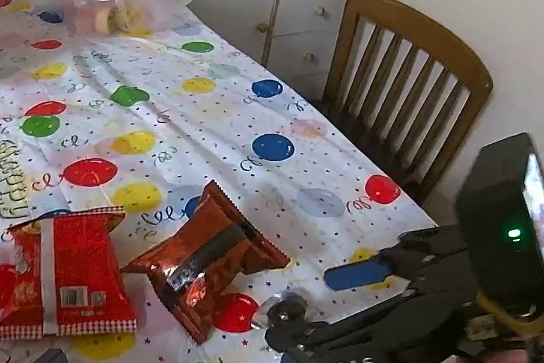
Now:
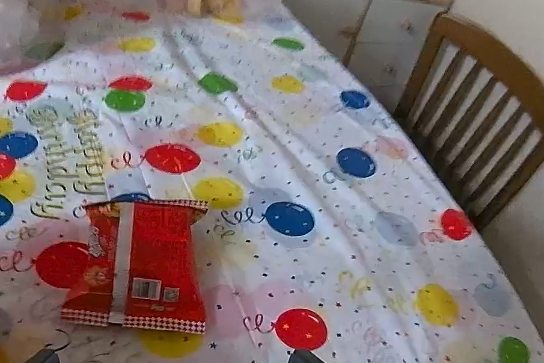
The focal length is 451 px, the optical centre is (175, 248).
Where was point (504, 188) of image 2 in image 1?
[441, 152]
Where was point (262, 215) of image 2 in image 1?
[182, 212]
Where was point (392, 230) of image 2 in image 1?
[316, 204]
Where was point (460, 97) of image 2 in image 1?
[384, 72]
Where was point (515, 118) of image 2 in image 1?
[441, 82]
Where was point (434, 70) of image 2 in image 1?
[354, 50]
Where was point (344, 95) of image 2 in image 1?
[255, 86]
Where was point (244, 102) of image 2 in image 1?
[156, 108]
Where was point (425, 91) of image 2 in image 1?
[349, 72]
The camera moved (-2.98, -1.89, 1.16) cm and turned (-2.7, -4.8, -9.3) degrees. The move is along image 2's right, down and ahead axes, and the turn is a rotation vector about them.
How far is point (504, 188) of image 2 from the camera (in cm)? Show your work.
In image 1: (441, 152)
Lens distortion: too large to triangulate
Estimated depth ≈ 84.3 cm
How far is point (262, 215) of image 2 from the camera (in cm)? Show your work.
In image 1: (182, 212)
Lens distortion: small
With the camera's turn undone = (182, 212) rotated by (2.7, 4.8, 9.3) degrees = (227, 195)
Parallax in x = 227 - 262 = -35 px
Pixels from centre = 227 - 175 = 52 px
Depth = (focal length × move right - pixels from centre × move ahead) / parallax = (451 × (-2.98) - 52 × 1.16) / (-35) = (-1343.98 - 60.32) / (-35) = -1404.3 / (-35) = 40.1 cm
